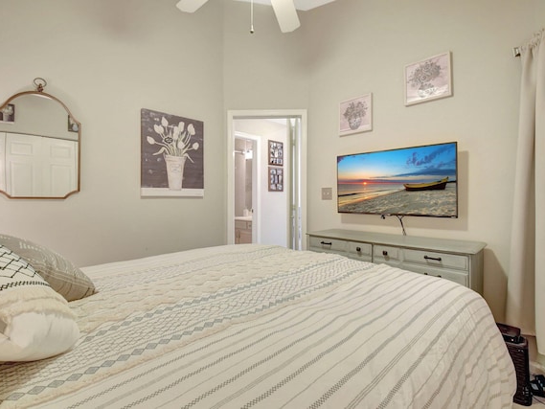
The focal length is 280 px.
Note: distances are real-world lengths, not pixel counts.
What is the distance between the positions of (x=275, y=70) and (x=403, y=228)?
220cm

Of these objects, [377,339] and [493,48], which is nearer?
[377,339]

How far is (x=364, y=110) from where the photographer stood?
2745 mm

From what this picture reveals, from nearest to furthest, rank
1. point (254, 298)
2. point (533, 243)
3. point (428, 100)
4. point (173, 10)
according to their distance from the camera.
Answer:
point (254, 298) → point (533, 243) → point (428, 100) → point (173, 10)

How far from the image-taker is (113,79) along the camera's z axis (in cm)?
235

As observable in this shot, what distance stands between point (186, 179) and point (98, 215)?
883 mm

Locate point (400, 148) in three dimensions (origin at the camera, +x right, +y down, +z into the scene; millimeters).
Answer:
(1118, -484, 2416)

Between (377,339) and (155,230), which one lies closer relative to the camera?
(377,339)

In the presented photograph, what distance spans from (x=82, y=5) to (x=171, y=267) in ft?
7.45

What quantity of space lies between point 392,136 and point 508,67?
888 mm

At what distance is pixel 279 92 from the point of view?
3.18 metres

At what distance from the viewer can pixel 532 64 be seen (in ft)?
5.88

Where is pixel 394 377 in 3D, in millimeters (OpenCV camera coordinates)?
(264, 377, 603)

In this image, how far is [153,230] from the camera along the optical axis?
105 inches

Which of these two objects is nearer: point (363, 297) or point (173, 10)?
point (363, 297)

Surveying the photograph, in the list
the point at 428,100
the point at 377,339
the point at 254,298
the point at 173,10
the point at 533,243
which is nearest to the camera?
the point at 377,339

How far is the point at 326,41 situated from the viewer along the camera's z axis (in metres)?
3.06

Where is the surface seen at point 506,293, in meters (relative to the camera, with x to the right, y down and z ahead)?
(1.69, 0.64, 2.01)

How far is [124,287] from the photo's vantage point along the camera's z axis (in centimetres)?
111

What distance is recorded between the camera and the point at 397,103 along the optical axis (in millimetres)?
2536

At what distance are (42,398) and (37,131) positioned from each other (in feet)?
7.14

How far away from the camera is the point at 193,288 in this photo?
1083 mm

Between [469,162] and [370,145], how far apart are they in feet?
2.79
